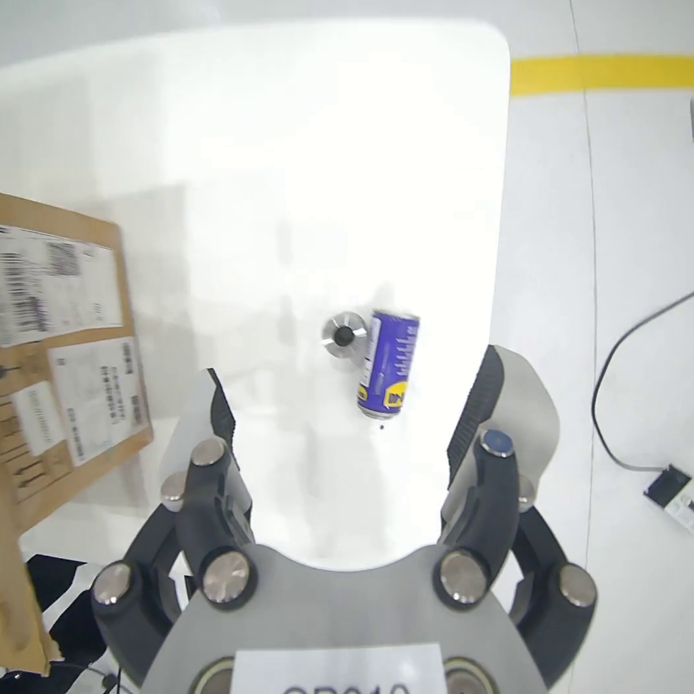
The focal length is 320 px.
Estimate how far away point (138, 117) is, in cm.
29.2
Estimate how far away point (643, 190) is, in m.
0.80
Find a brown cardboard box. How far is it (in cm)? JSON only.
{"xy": [46, 389], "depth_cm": 23.2}
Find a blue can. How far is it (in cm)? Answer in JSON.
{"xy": [393, 333], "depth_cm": 27.5}
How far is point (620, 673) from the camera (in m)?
1.02
